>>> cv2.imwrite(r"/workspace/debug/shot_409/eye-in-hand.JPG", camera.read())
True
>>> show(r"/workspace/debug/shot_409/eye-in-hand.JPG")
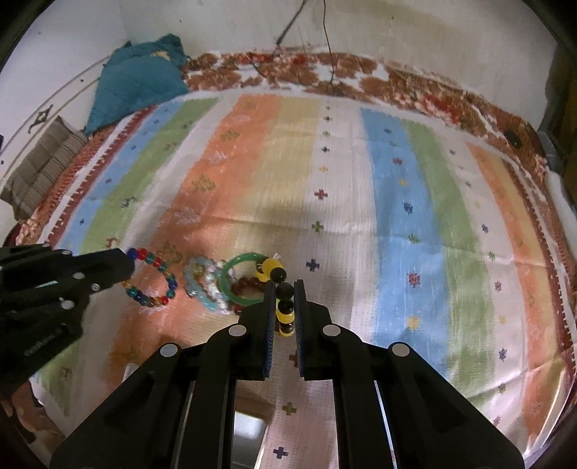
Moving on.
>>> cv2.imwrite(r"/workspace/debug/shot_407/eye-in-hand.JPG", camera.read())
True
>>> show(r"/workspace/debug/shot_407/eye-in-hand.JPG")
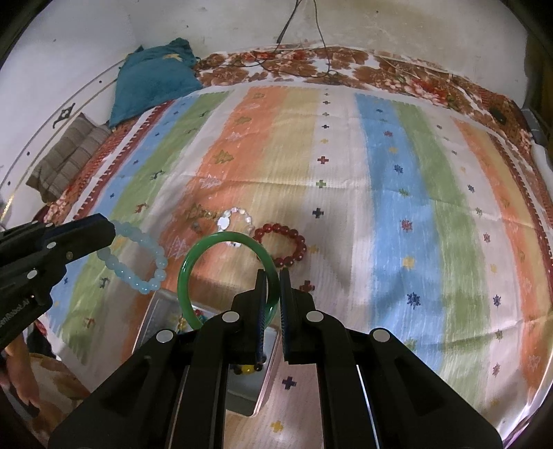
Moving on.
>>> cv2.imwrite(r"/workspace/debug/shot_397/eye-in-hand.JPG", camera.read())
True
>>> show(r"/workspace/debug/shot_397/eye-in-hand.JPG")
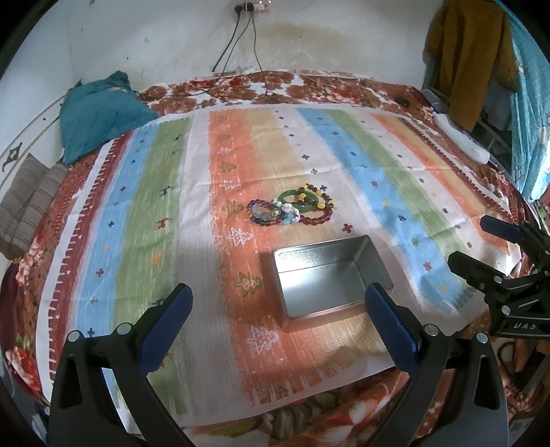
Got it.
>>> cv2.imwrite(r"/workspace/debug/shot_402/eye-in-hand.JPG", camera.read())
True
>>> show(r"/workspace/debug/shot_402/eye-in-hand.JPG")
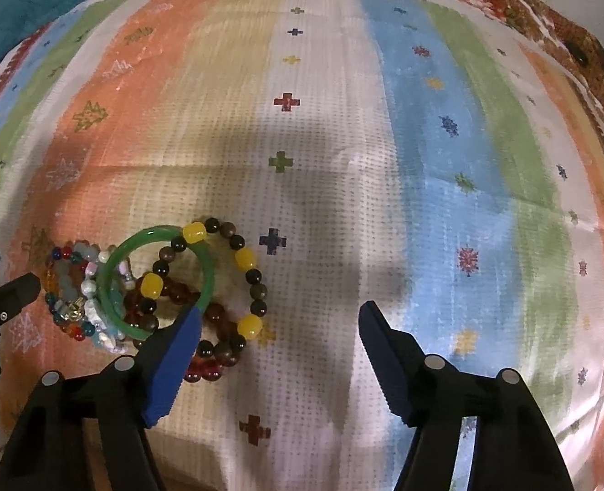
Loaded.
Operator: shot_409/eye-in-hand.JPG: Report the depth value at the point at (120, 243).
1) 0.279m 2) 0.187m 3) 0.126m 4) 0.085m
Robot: 1
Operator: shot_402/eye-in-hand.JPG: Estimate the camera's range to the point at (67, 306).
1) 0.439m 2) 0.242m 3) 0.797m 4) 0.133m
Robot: 4
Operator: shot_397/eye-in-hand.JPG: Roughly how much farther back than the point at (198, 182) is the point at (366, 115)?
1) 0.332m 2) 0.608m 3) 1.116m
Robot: 1
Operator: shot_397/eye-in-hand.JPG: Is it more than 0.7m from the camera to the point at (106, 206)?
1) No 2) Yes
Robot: 1
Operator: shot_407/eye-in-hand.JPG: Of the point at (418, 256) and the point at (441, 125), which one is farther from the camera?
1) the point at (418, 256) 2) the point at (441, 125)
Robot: 2
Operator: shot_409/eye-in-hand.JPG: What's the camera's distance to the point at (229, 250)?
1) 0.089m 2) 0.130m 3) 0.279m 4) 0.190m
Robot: 3
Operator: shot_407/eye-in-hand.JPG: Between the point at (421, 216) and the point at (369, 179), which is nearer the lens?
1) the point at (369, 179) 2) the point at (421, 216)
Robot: 2
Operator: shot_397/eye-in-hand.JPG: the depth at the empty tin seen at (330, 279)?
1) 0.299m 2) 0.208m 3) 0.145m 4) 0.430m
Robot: 1
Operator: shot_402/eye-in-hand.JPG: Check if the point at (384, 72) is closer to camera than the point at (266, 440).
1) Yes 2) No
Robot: 2
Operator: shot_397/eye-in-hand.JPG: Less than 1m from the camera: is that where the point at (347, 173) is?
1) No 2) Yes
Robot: 2
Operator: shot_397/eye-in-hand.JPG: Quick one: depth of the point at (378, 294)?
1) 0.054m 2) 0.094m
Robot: 2
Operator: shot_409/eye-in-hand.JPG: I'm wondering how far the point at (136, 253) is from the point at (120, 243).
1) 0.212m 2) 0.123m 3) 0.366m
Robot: 1
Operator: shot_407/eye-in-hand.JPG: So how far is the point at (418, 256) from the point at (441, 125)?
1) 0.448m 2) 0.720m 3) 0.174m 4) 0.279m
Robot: 1
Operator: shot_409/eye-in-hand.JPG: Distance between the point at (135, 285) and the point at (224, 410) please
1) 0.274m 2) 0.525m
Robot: 1
